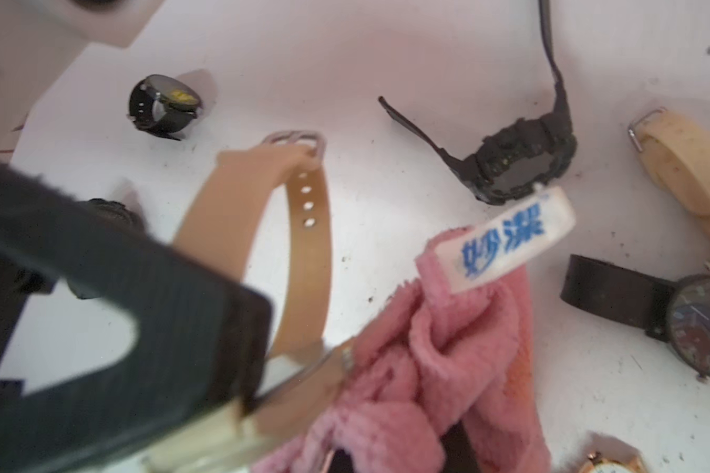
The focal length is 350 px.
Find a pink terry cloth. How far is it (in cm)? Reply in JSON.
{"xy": [443, 353], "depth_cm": 7.8}
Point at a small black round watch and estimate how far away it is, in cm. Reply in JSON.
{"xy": [163, 107], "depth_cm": 29.1}
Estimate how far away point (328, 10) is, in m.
0.279
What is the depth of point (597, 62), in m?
0.199
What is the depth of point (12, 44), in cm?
9.3
